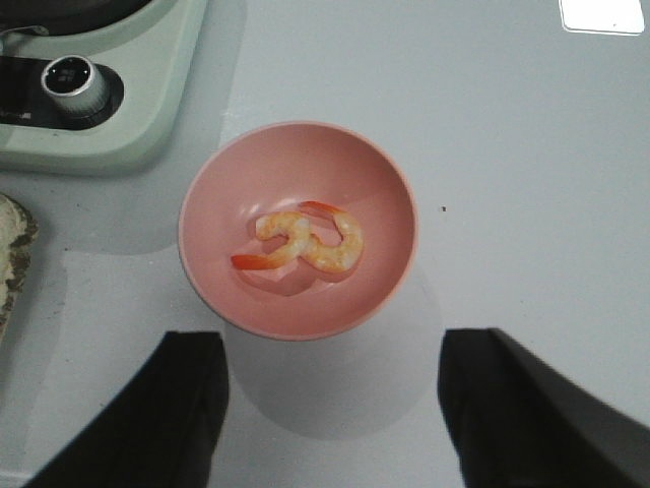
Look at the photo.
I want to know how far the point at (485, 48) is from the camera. 40.8 cm
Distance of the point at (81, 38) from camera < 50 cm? yes
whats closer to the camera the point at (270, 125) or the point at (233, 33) the point at (270, 125)
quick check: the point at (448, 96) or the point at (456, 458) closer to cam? the point at (456, 458)
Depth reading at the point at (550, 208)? 34.9 cm
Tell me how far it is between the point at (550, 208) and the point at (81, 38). 33.7 cm
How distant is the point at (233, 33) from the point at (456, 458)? 35.3 cm
